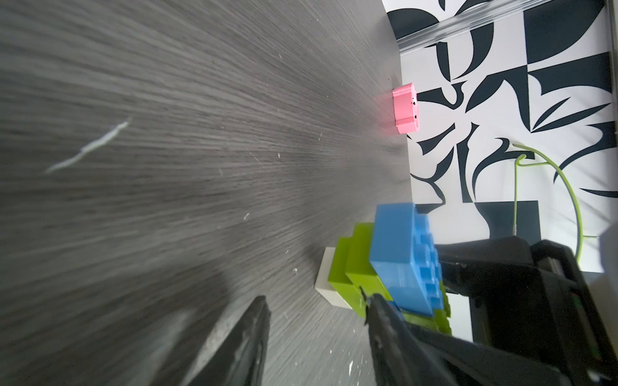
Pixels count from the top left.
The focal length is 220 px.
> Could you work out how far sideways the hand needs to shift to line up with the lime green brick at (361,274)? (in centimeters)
Should be 2.4 cm to the right.
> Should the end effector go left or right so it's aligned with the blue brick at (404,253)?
Hmm, right.
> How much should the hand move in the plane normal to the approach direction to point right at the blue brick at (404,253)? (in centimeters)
It's 3.8 cm to the right and 2.1 cm up.
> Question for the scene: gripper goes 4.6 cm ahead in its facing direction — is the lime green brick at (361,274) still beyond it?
No.
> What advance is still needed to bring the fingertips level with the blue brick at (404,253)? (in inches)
0.3 in or so.
